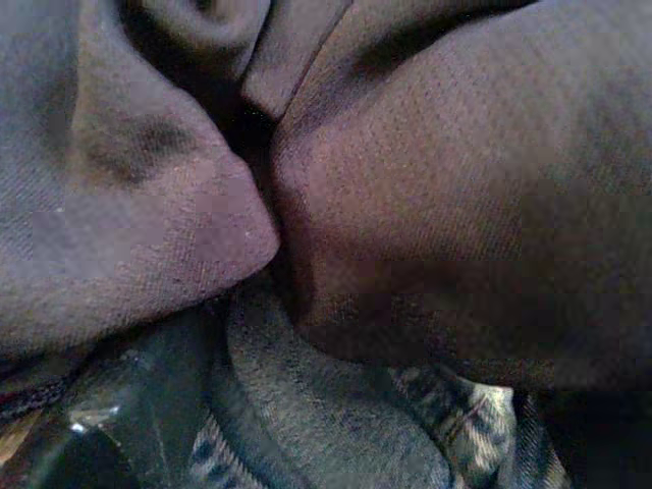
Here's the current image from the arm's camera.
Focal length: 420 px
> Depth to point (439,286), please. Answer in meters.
Roughly 0.063m from the viewpoint.
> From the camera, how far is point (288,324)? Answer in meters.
Depth: 0.088m.
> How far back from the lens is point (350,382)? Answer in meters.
Point (350,382) sits about 0.091m away.
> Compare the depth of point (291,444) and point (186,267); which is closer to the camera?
Point (186,267) is closest.
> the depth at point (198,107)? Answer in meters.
I'd say 0.061m.
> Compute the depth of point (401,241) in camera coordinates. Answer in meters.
I'd say 0.061m.
